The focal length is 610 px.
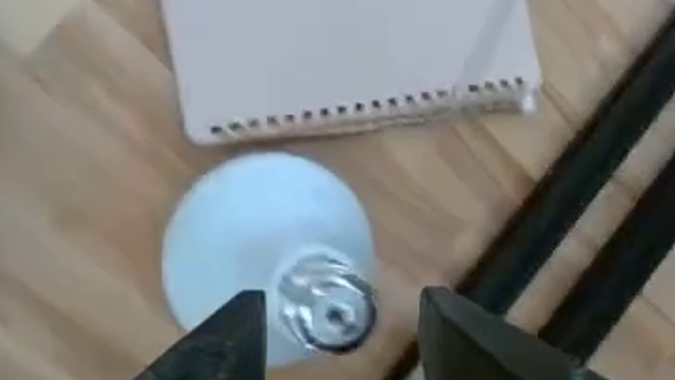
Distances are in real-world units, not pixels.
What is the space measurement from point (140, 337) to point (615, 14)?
0.973 ft

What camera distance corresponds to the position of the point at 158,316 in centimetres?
26.2

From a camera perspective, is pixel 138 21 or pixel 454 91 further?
pixel 454 91

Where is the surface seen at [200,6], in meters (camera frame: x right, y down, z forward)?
(-0.058, -0.077, 0.254)

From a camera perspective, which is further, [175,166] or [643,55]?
[643,55]

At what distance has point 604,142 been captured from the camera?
0.333m

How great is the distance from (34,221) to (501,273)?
221mm

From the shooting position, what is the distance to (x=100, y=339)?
0.254 m

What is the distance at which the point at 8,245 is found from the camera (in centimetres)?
23.8

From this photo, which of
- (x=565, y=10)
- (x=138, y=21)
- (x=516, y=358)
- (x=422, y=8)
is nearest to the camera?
(x=516, y=358)

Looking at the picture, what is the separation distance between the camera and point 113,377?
25.7 centimetres

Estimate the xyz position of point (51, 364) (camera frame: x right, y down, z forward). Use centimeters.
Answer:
(-12.2, 7.4, 24.7)

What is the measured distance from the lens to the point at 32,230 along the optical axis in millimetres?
241

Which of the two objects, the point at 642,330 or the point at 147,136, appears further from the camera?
the point at 642,330

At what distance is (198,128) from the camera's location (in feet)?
0.848

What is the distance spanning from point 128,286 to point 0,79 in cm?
9.9

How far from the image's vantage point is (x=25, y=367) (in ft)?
0.799

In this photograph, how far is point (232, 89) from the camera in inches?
10.29

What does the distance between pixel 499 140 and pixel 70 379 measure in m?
0.234

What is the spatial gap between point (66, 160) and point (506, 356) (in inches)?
8.52

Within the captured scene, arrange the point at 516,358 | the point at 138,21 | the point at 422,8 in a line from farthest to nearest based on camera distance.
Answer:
the point at 422,8, the point at 138,21, the point at 516,358

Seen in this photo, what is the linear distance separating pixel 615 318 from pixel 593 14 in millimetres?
164

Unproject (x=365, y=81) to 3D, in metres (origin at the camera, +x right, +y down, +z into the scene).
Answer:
(0.012, -0.050, 0.284)
